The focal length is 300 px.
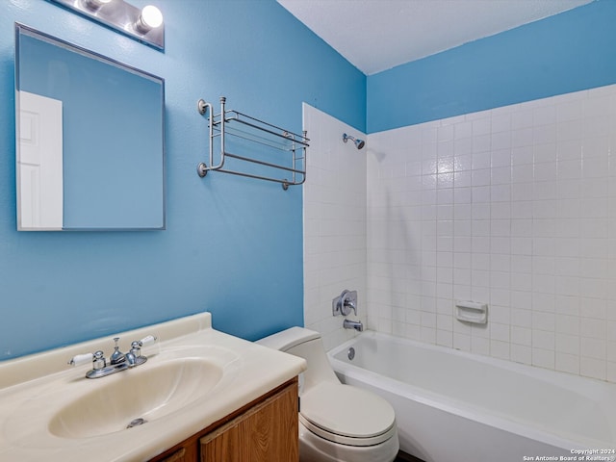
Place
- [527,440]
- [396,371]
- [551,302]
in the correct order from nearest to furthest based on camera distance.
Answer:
1. [527,440]
2. [551,302]
3. [396,371]

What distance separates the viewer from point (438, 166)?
2207mm

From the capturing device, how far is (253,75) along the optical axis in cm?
154

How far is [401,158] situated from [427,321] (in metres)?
1.27

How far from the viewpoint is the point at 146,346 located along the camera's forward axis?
102 centimetres

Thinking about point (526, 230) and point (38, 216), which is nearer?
point (38, 216)

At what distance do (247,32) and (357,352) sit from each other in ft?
7.13

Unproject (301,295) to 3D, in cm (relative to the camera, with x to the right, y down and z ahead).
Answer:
(-4, 39, 185)

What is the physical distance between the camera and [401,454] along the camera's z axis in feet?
5.25

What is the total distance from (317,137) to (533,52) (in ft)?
4.73

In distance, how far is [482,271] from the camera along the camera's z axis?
2.04 m

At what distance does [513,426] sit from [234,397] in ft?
4.16

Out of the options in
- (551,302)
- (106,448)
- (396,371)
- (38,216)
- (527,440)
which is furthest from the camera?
(396,371)

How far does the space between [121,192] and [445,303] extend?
2.11 meters

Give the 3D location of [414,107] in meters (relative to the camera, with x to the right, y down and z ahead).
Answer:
(0.82, -0.96, 2.33)

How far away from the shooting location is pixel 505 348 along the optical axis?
1.96 meters

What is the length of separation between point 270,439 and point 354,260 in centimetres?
163

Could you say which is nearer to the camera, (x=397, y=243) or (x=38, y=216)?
(x=38, y=216)

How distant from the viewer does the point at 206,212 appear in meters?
1.32

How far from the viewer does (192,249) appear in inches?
49.8

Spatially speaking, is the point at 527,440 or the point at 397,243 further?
the point at 397,243

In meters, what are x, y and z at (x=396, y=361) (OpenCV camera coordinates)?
(0.67, 0.99, 2.28)

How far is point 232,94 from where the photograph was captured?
1.43m
